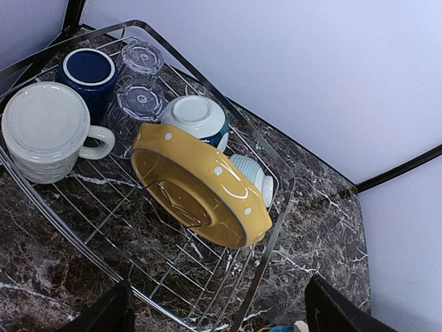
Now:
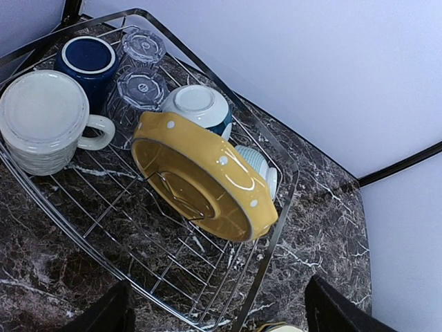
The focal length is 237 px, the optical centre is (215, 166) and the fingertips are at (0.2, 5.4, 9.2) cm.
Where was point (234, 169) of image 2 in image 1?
[228, 179]
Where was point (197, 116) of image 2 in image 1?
[194, 126]
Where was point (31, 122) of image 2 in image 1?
[34, 132]
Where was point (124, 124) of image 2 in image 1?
[124, 134]
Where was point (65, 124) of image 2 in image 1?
[67, 135]
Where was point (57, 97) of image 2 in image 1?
[59, 108]
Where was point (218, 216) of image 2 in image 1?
[215, 224]
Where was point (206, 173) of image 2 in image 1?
[202, 183]
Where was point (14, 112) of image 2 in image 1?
[17, 123]
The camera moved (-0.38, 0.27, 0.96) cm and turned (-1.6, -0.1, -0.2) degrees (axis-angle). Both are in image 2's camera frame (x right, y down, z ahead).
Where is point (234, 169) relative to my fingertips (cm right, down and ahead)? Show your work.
Same point in image 1: (228, 179)
Lens distortion: small
With the camera's turn undone = (228, 179) rotated by (1.6, 0.1, 0.2) degrees = (228, 172)
Shift in x = 228 − 234 = -6 px, too small to triangulate
Depth by eye ≈ 18.8 cm
Right of the camera = (x − centre x) × depth / focal length = (234 − 215) × 18.8 / 237 = 1.5 cm
Down from the camera = (y − centre y) × depth / focal length = (169 − 166) × 18.8 / 237 = 0.2 cm
From the fingertips = (right, down, depth) − fingertips = (1.5, 0.2, 18.8) − (0.2, 5.4, 9.2) = (1.3, -5.2, 9.6) cm
Is that point where the fingertips would close? no
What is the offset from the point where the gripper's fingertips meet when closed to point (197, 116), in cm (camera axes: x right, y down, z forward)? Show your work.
Same point in image 1: (194, 126)
Lens distortion: small
With the camera's turn undone = (194, 126) rotated by (1.6, 0.1, 0.2) degrees = (194, 119)
Shift in x = 194 − 197 = -3 px, too small to triangulate
Depth by eye ≈ 30.1 cm
Right of the camera ≈ -2.3 cm
Down from the camera ≈ -6.5 cm
From the fingertips = (right, down, depth) − fingertips = (-2.3, -6.5, 30.1) − (0.2, 5.4, 9.2) = (-2.5, -11.9, 20.9) cm
Is that point where the fingertips would close? no
